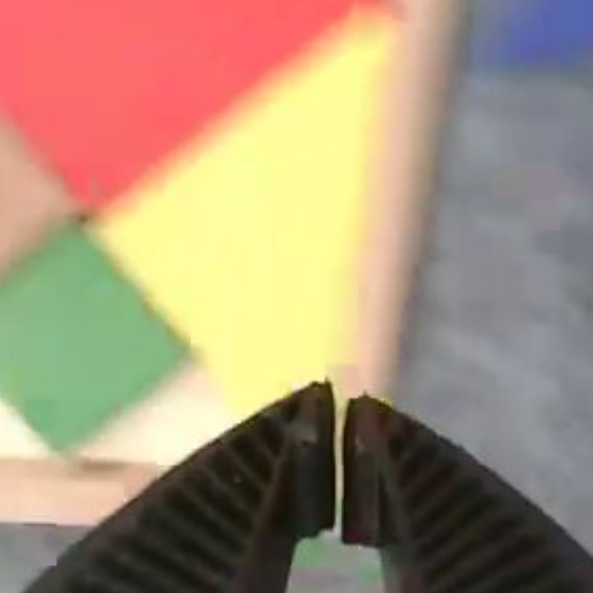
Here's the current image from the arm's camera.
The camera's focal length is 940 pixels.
Question: Slicing the image top to bottom at a point between the yellow triangle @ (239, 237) and the green square, would the green square be in the right or left half?
Answer: left

Question: With a dark bar growing down from the image's top, would the yellow triangle stay uncovered longer than the green square?
Answer: no

Question: When the green square and the yellow triangle are slid together sideways, which edge of the yellow triangle makes contact, right or left?
Answer: left

